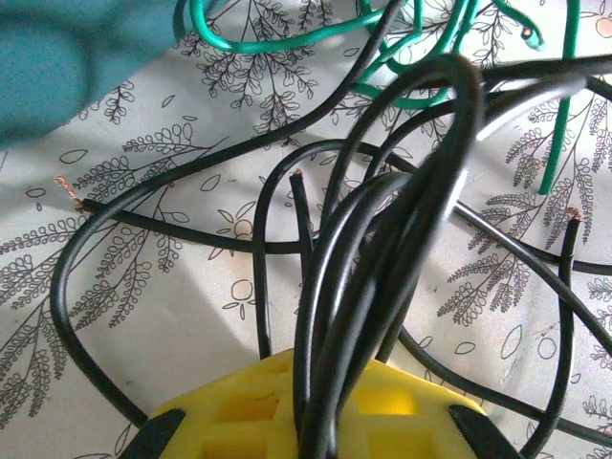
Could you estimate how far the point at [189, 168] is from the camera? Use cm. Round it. 10 centimeters
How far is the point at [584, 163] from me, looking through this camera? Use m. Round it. 0.12 meters
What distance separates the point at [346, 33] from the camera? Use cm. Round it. 12 centimeters
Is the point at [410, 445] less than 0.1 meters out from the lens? yes
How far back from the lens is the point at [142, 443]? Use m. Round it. 0.06 meters
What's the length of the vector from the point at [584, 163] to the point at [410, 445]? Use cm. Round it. 11 centimeters
